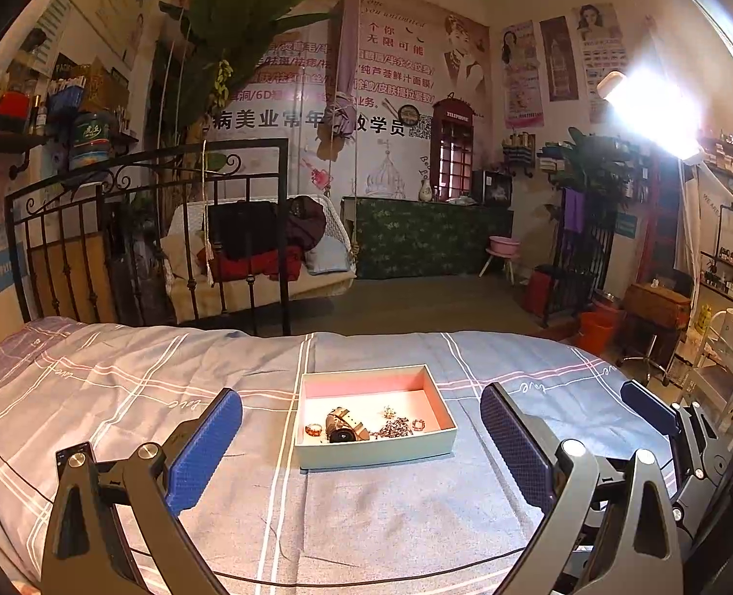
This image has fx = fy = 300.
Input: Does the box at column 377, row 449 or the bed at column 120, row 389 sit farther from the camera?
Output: bed
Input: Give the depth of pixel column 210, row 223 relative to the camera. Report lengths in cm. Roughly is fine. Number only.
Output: 154
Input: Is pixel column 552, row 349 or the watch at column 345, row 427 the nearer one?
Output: watch at column 345, row 427
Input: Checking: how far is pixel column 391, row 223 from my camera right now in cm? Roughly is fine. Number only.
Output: 260
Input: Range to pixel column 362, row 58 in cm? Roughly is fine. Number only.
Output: 233
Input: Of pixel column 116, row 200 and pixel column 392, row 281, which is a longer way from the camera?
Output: pixel column 392, row 281
